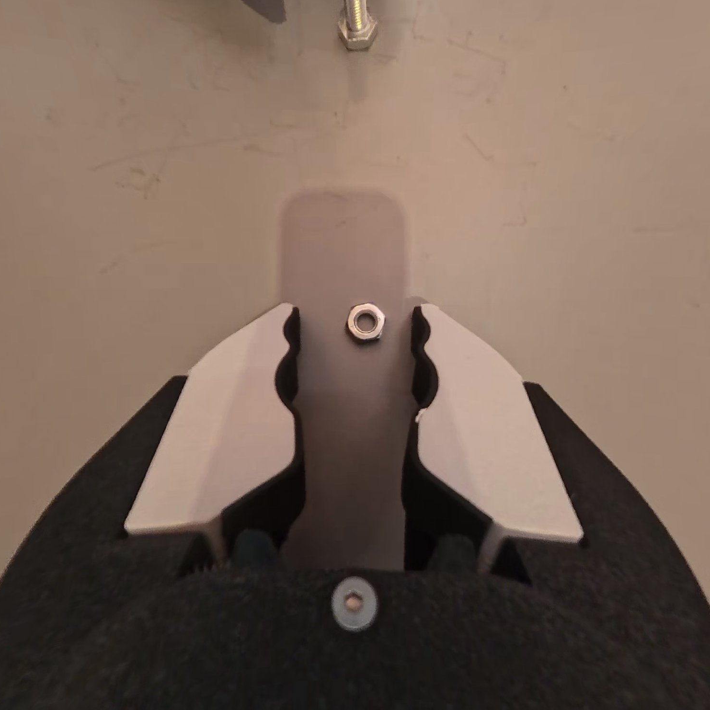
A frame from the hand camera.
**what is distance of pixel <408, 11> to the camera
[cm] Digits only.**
14.5

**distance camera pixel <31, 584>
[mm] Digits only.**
56

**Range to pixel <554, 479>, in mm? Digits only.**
71

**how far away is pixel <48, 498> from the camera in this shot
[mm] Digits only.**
158

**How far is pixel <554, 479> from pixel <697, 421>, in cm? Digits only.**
11.1

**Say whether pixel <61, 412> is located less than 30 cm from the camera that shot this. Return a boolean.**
true

